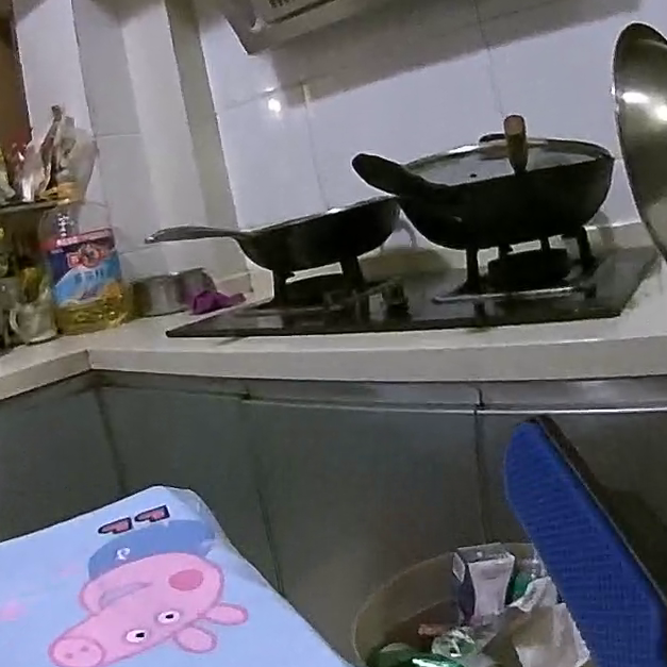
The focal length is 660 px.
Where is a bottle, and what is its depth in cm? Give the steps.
Pixel: (76, 232)
Edges: (49, 272), (118, 256)
Size in the image = sqrt((118 - 49)^2 + (272 - 256)^2) = 71 px
Real size: about 15.8 cm
Distance = focal length * real size / size in the image = 660 * 15.8 / 71 = 146.9 cm
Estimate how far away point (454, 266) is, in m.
1.24
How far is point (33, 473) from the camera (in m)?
1.09
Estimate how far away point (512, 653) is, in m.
0.40
